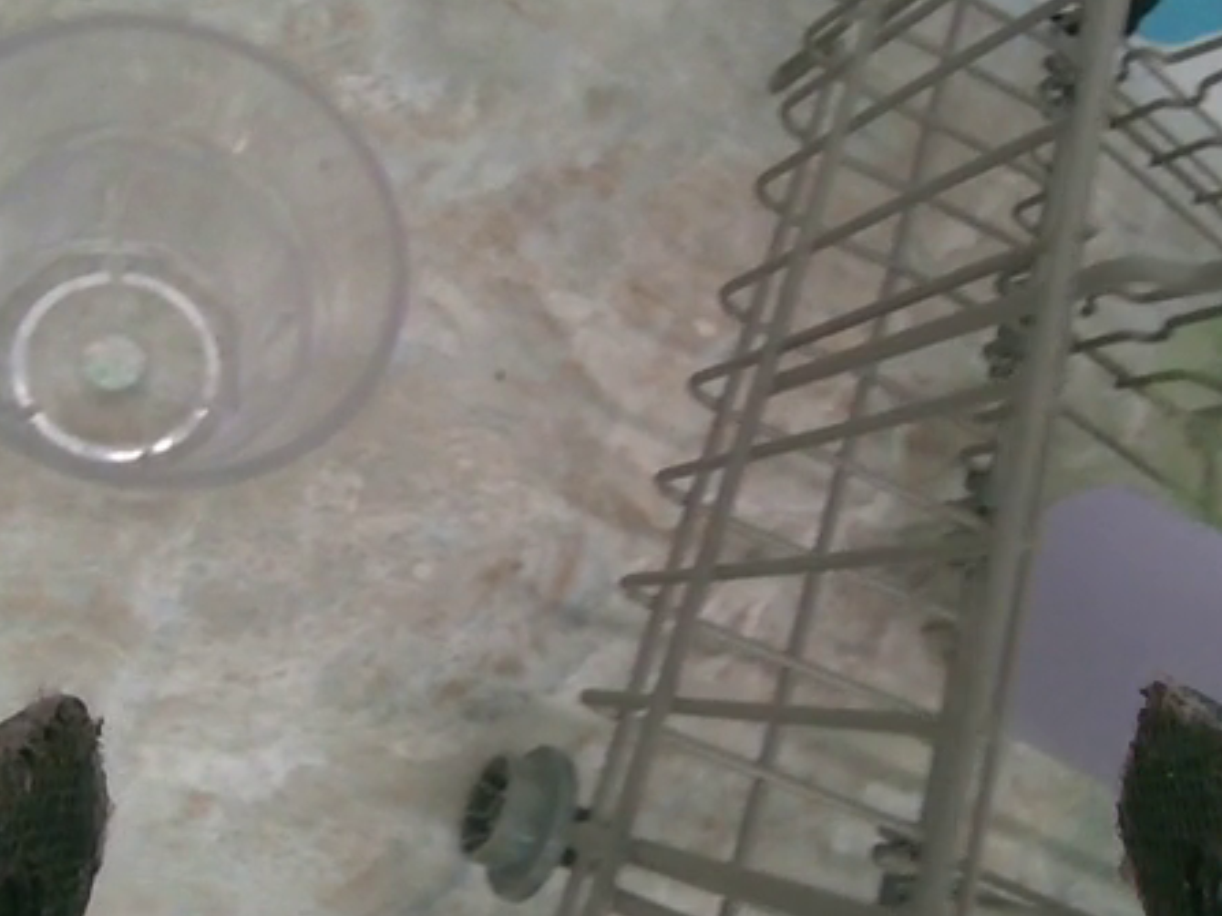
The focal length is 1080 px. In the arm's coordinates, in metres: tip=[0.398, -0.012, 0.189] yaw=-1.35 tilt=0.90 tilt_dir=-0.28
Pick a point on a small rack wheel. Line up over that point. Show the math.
Small rack wheel: pixel (515, 829)
Where the gripper would land: (213, 719)
Offset right in the image ~ 0.065 m
Offset up in the image ~ -0.025 m
Image right, in the arm's axes = (cos(yaw), sin(yaw)) = (cos(-1.35), sin(-1.35)) = (0.219, -0.976)
Image up, in the arm's axes = (-sin(yaw), cos(yaw)) = (0.976, 0.219)
Move = offset right * image right + offset up * image up = 0.065 * (0.219, -0.976) + (-0.025) * (0.976, 0.219) = (-0.010, -0.069) m
Goal = tip + move = (0.398, -0.012) + (-0.010, -0.069) = (0.388, -0.081) m
Distance to move = sqrt((-0.010)**2 + (-0.069)**2) = 0.070 m
Lined up to begin with (within 0.02 m)? 0.070 >= 0.02, so no
